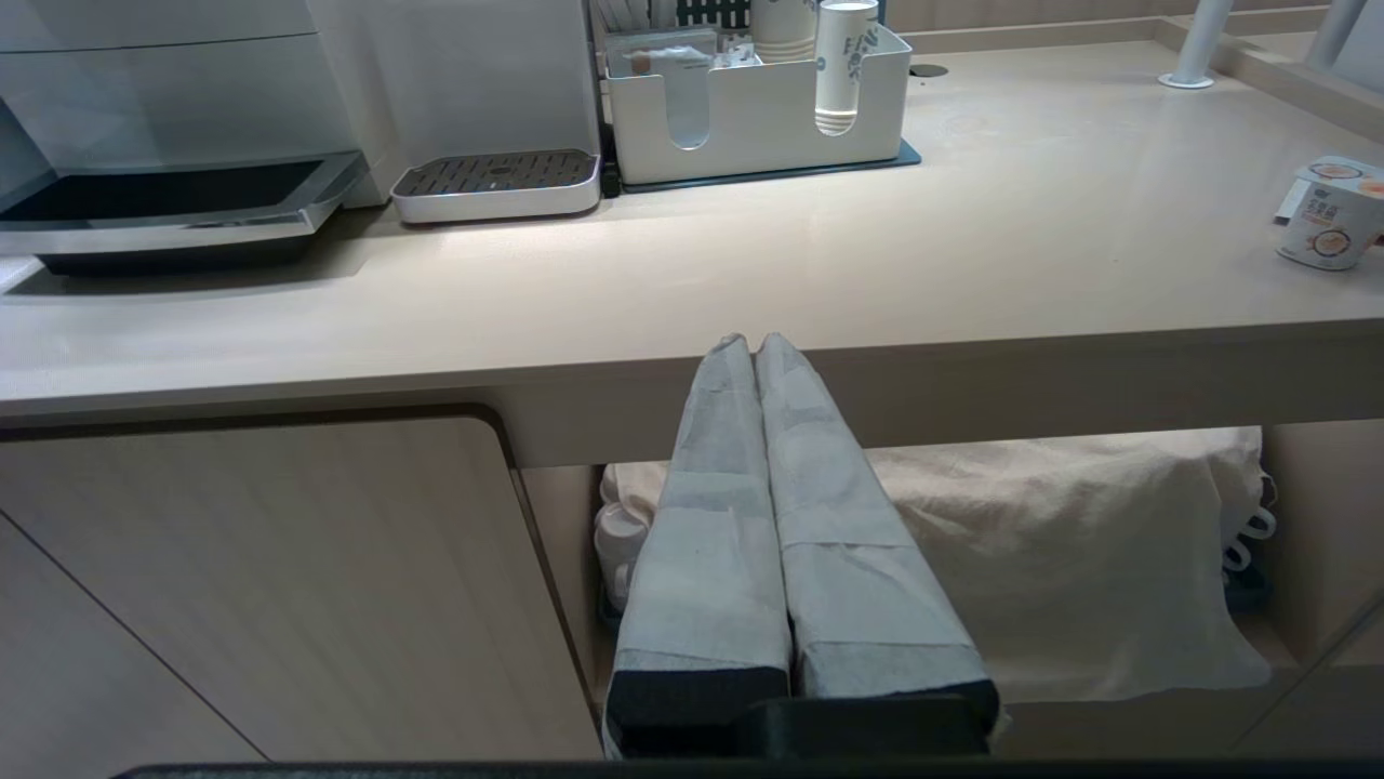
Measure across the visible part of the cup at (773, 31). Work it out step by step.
Physical size ≈ 6.5 cm
Edges: (750, 31), (816, 31)
Size in the image = 816 - 750 = 66 px
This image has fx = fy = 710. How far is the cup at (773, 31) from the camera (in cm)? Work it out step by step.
Distance from the camera = focal length * physical size / size in the image = 710 * 6.5 / 66 = 69.9 cm
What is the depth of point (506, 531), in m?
0.58
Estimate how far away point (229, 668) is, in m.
0.73
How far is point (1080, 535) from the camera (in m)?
0.77
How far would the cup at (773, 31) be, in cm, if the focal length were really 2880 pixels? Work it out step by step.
Distance from the camera = focal length * physical size / size in the image = 2880 * 6.5 / 66 = 283.6 cm
